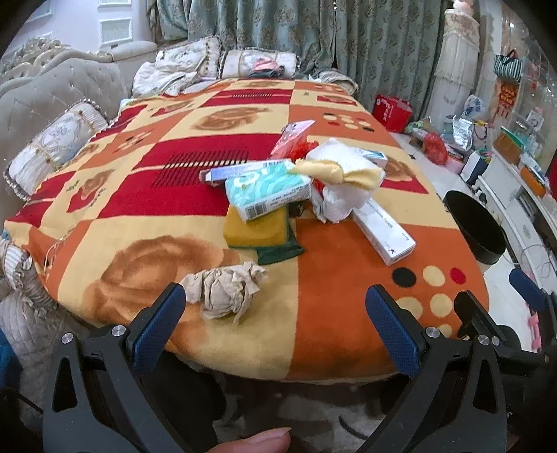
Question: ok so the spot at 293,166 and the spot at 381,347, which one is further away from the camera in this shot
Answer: My answer is the spot at 293,166.

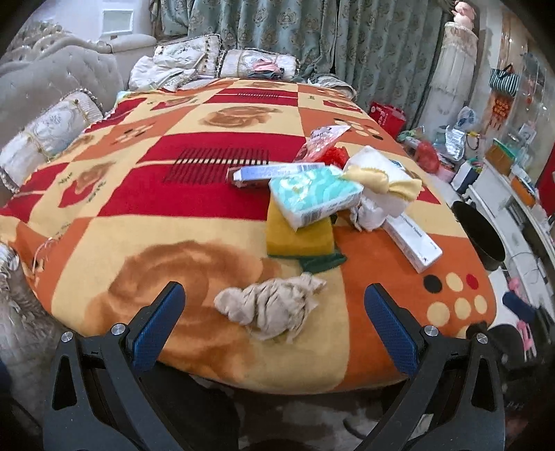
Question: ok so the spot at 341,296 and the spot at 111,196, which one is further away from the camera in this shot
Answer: My answer is the spot at 111,196.

